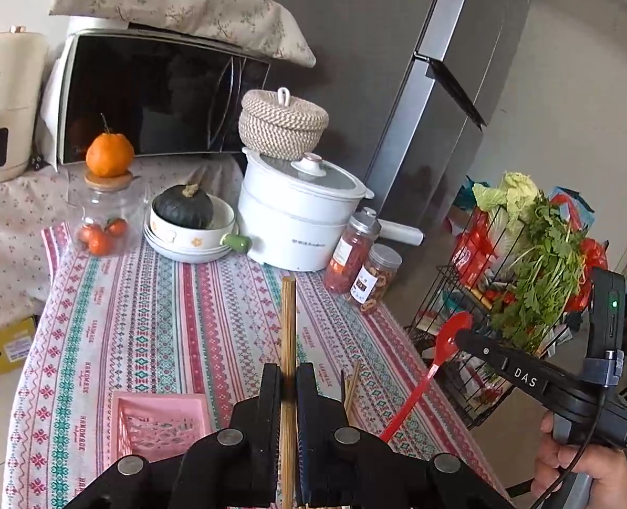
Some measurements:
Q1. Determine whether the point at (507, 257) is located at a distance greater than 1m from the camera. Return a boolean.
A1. False

